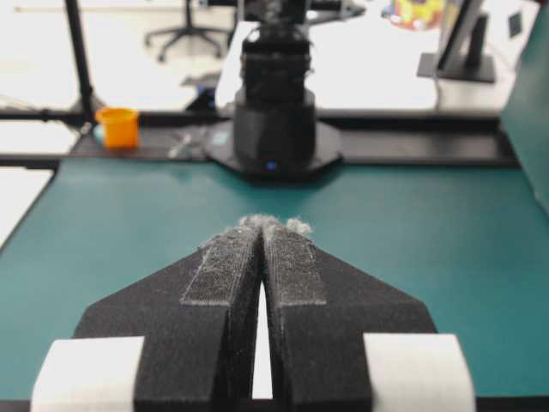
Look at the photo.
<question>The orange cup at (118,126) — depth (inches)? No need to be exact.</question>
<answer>about 33 inches</answer>
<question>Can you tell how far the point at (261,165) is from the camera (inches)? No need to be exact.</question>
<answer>about 31 inches</answer>
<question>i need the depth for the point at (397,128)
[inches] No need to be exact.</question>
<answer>about 38 inches</answer>
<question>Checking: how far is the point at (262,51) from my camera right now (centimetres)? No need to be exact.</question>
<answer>about 70 centimetres</answer>
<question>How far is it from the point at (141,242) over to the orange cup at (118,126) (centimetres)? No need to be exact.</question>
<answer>about 27 centimetres</answer>
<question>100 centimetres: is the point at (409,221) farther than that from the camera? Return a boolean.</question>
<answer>false</answer>
